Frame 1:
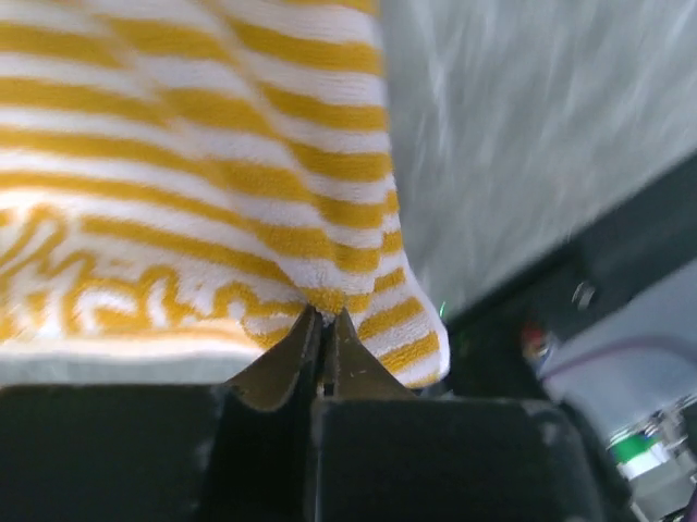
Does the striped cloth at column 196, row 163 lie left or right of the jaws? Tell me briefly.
From what I can see, left.
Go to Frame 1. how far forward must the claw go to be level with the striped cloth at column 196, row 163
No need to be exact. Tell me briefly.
About 5 cm, forward only.
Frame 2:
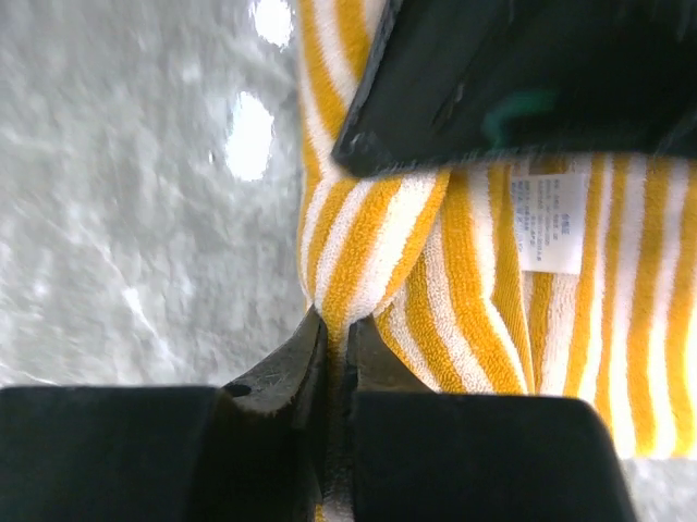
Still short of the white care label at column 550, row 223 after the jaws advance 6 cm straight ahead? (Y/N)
N
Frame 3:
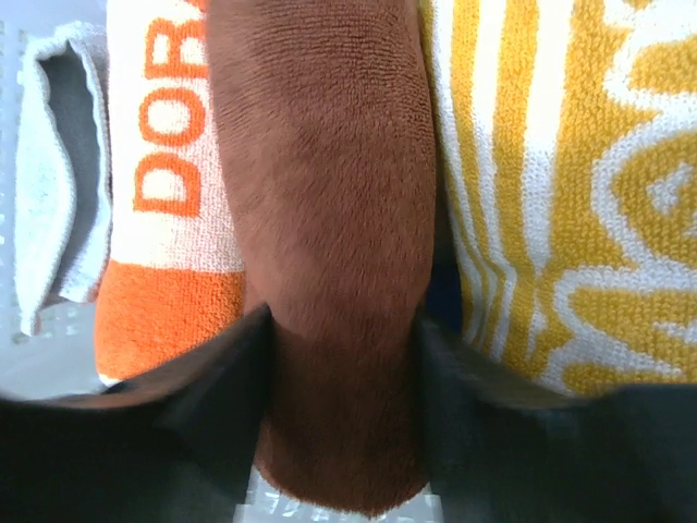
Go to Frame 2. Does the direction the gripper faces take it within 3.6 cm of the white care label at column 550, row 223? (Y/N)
N
